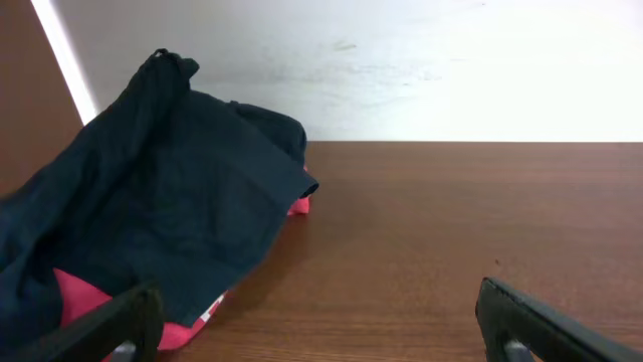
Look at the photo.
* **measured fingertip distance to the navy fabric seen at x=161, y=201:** 0.27 meters
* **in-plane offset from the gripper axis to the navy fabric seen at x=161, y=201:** left: 0.16 meters / down: 0.08 meters
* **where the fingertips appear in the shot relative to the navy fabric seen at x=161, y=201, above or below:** below
